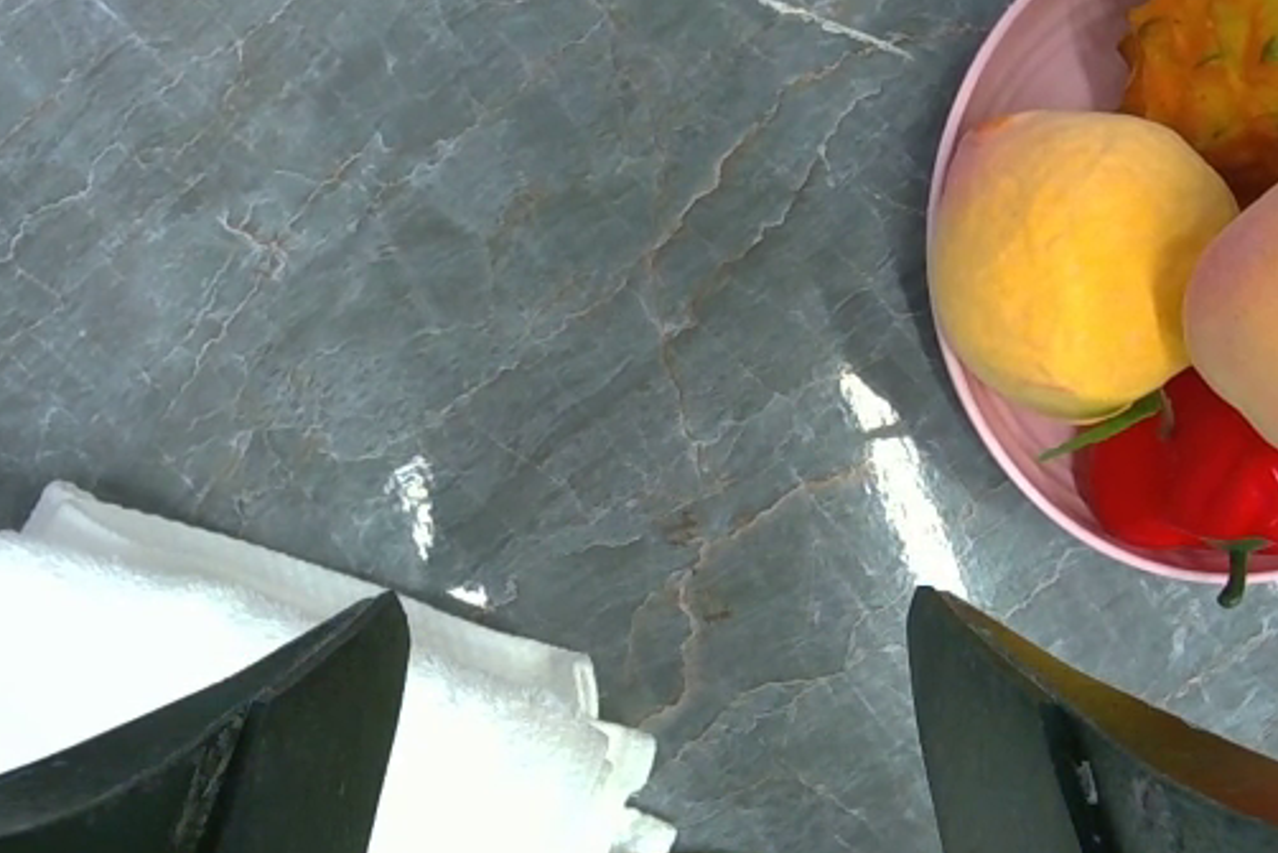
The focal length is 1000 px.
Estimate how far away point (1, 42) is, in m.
0.266
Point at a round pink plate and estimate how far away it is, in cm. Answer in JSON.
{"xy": [1050, 57], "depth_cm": 28.6}
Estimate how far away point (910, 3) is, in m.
0.296
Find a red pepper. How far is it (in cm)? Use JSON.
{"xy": [1187, 477], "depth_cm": 26.2}
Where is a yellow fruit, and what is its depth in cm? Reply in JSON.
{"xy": [1078, 220], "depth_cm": 22.9}
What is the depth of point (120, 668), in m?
0.240
